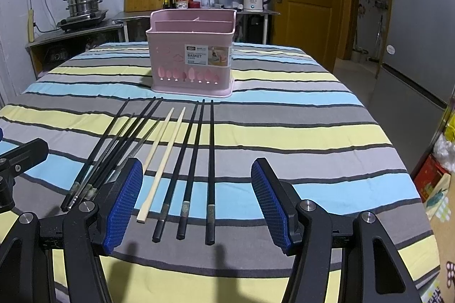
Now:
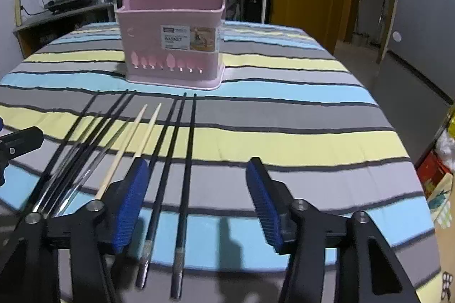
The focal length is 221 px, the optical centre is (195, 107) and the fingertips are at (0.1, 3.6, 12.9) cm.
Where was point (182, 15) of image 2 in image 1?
[201, 36]
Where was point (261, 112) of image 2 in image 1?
[265, 112]
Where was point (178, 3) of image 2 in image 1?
[197, 27]
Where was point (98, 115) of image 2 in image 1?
[132, 116]
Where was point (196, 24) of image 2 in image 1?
[213, 44]
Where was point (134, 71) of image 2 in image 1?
[159, 83]
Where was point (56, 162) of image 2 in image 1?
[98, 152]
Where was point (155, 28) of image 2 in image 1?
[179, 47]
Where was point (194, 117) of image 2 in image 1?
[213, 116]
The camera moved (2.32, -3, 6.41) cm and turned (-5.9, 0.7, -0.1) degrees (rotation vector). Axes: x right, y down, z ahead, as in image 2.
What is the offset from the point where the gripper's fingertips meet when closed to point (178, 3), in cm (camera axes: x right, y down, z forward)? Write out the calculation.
In image 1: (197, 27)
Lens distortion: too large to triangulate
Estimated depth ≈ 28.4 cm
Right of the camera ≈ -2.4 cm
Down from the camera ≈ -14.5 cm
From the fingertips = (right, down, depth) - fingertips = (-2.4, -14.5, 28.4) - (0.1, 3.6, 12.9) = (-2.5, -18.1, 15.5) cm
Would the fingertips close on that exact spot? no
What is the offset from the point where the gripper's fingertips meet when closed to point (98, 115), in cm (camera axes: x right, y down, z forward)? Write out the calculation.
In image 1: (132, 116)
Lens distortion: too large to triangulate
Estimated depth ≈ 25.9 cm
Right of the camera ≈ -12.2 cm
Down from the camera ≈ 1.1 cm
From the fingertips = (right, down, depth) - fingertips = (-12.2, 1.1, 25.9) - (0.1, 3.6, 12.9) = (-12.3, -2.5, 13.0) cm
Would the fingertips close on that exact spot? no
